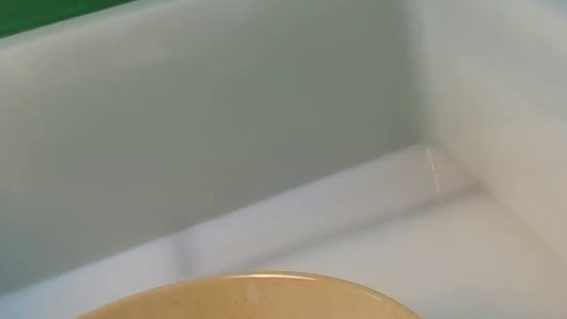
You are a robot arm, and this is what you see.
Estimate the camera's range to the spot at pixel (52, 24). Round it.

Looks like 24 inches.

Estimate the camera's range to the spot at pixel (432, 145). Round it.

Looks like 26 inches.

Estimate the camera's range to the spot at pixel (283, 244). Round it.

Looks like 24 inches.

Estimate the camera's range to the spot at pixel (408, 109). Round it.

Looks like 26 inches.

